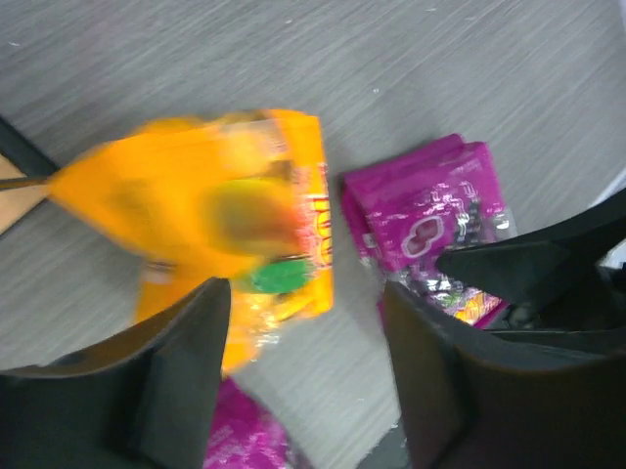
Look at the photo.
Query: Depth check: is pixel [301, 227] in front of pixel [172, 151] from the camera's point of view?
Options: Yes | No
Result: No
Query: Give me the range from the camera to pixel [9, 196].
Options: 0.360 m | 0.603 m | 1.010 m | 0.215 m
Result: 0.215 m
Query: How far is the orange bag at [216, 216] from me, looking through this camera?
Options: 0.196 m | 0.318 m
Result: 0.196 m
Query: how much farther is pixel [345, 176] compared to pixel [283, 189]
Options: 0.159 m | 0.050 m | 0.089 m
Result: 0.089 m
